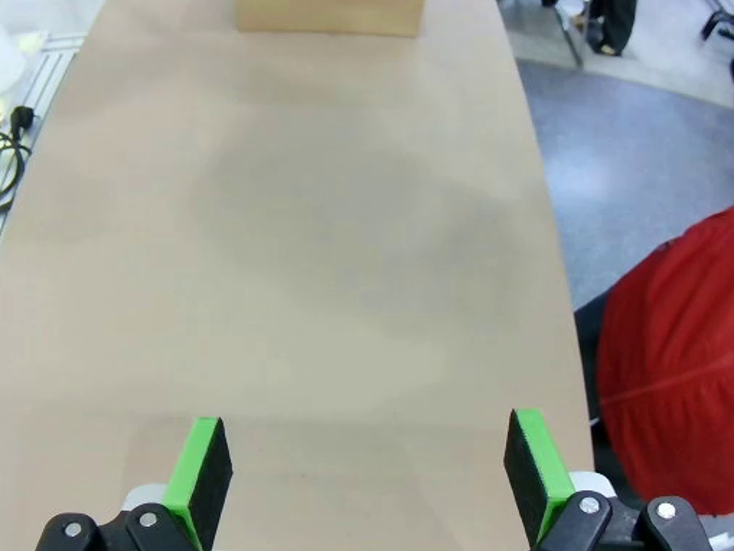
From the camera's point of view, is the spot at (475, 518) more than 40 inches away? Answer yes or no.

no

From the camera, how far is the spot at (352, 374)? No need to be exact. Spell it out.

eighteen inches

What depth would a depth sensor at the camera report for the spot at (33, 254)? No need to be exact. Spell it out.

eighteen inches

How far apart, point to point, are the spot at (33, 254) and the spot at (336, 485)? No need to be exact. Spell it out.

fifteen inches

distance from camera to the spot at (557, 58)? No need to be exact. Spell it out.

eighty-one inches

